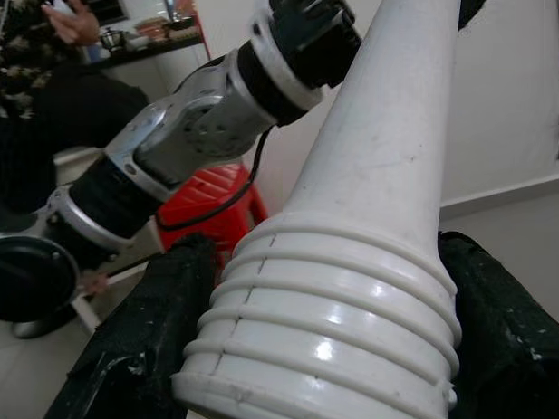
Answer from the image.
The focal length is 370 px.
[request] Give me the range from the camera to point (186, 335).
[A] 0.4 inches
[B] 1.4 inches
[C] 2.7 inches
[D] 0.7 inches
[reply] [C] 2.7 inches
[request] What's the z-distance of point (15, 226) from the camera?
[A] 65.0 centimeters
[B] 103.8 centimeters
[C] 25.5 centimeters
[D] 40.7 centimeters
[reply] [C] 25.5 centimeters
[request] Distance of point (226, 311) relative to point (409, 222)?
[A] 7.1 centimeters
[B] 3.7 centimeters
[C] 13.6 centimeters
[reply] [B] 3.7 centimeters
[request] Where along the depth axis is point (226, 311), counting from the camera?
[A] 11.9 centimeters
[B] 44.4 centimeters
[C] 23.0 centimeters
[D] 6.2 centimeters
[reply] [D] 6.2 centimeters
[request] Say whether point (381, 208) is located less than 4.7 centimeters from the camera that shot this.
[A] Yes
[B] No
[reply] [B] No
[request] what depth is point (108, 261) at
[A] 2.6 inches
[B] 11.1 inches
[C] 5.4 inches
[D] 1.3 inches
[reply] [B] 11.1 inches
